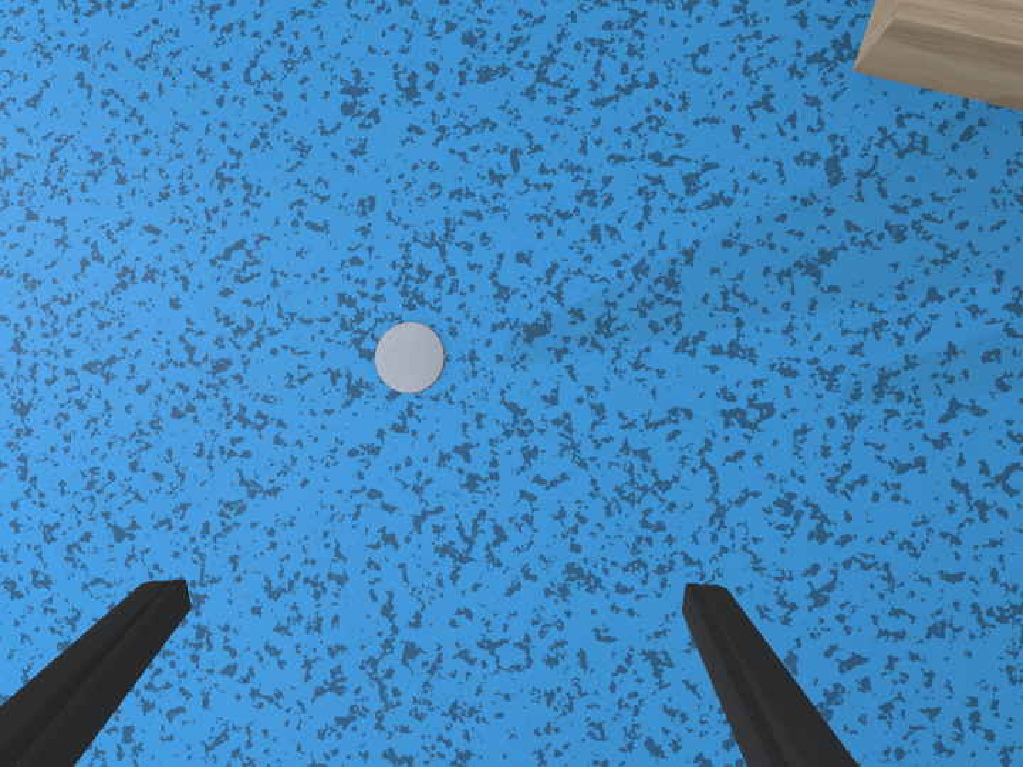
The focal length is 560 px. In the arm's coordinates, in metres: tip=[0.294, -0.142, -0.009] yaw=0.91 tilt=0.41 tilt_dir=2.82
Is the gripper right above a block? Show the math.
Block: pixel (948, 47)
Spot straight below the gripper: (495, 521)
Error right in the image ≈ 0.112 m
Error up in the image ≈ 0.123 m
Image right, in the arm's axes = (cos(yaw), sin(yaw)) = (cos(0.91), sin(0.91)) = (0.614, 0.790)
Image up, in the arm's axes = (-sin(yaw), cos(yaw)) = (-0.790, 0.614)
Move = error right * image right + error up * image up = 0.112 * (0.614, 0.790) + 0.123 * (-0.790, 0.614) = (-0.028, 0.164) m
Target = tip + move = (0.294, -0.142) + (-0.028, 0.164) = (0.266, 0.022) m
Distance to move = sqrt((-0.028)^2 + 0.164^2) = 0.166 m
Lined up (within 0.02 m)? 0.166 >= 0.02, so no
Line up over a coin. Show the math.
Coin: pixel (409, 357)
Spot straight below the gripper: (495, 521)
Error right in the image ≈ -0.025 m
Error up in the image ≈ 0.047 m
Image right, in the arm's axes = (cos(yaw), sin(yaw)) = (cos(0.91), sin(0.91)) = (0.614, 0.790)
Image up, in the arm's axes = (-sin(yaw), cos(yaw)) = (-0.790, 0.614)
Move = error right * image right + error up * image up = -0.025 * (0.614, 0.790) + 0.047 * (-0.790, 0.614) = (-0.052, 0.009) m
Target = tip + move = (0.294, -0.142) + (-0.052, 0.009) = (0.242, -0.133) m
Distance to move = sqrt((-0.052)^2 + 0.009^2) = 0.053 m
Lined up before the move (within 0.02 m)? 0.053 >= 0.02, so no
